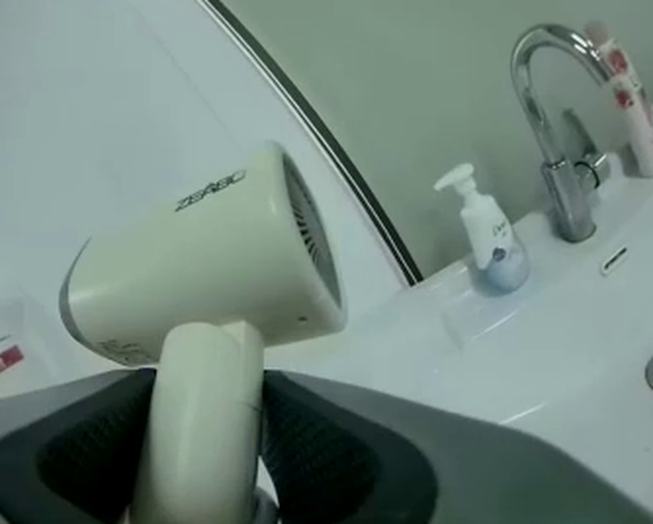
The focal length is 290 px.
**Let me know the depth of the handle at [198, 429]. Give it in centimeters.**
7.1

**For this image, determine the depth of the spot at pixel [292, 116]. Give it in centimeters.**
40.6

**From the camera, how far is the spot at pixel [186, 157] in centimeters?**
43.5

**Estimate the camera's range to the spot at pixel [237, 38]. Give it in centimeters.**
39.2

